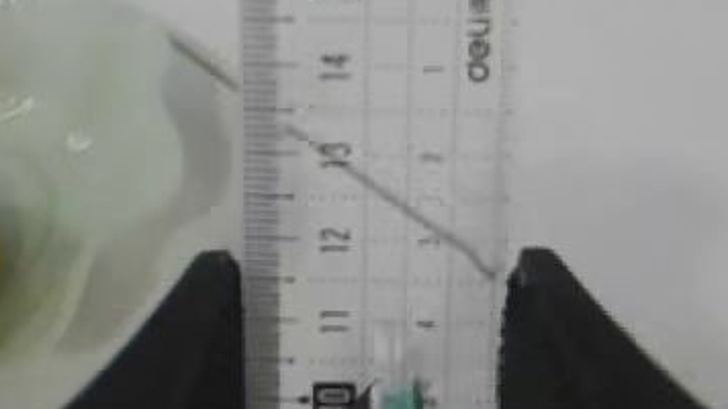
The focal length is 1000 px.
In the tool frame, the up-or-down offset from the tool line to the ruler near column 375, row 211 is 11 millimeters up.
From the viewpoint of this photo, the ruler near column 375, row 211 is 115 millimeters away.
